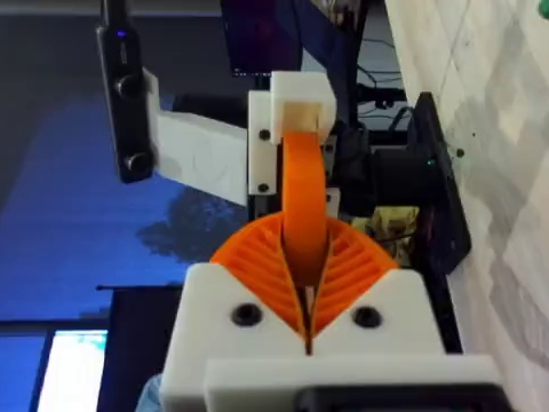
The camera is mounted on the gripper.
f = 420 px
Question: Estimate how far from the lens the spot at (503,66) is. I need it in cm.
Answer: 31.3 centimetres.

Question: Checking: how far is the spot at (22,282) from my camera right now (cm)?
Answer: 198.5 centimetres.

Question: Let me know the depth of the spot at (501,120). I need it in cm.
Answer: 31.8 centimetres.

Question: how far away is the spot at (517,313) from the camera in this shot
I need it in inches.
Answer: 11.7 inches.

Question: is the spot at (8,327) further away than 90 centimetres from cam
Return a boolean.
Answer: True

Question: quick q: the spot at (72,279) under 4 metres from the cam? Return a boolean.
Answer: True

